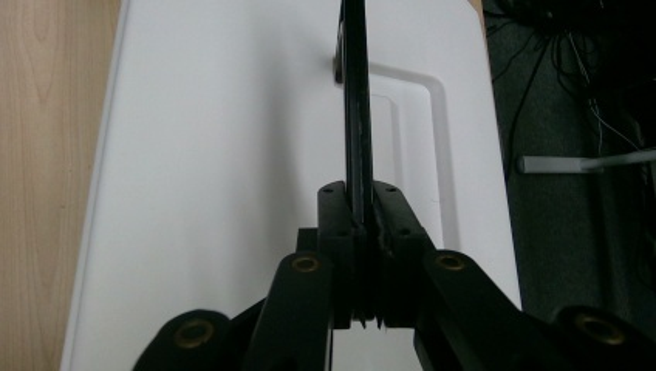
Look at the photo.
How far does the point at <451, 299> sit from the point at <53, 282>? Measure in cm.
roughly 30.6 centimetres
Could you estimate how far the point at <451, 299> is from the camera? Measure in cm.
roughly 6.2 centimetres
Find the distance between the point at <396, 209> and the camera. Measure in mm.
roughly 91 millimetres
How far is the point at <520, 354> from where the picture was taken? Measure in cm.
roughly 5.0 centimetres
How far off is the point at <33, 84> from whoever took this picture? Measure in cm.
roughly 26.2 centimetres
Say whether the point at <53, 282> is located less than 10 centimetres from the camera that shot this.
no
